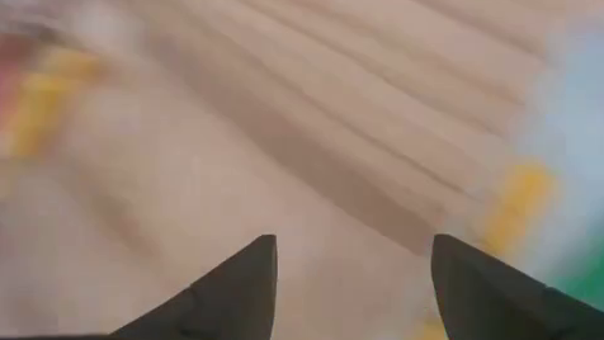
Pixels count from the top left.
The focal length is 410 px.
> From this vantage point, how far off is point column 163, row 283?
12.3 in
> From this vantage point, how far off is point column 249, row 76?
12.9 in
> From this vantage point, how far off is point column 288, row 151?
11.6 in
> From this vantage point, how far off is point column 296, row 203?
11.1 in
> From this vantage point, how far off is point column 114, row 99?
15.3 in
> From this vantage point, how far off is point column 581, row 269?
8.0 in
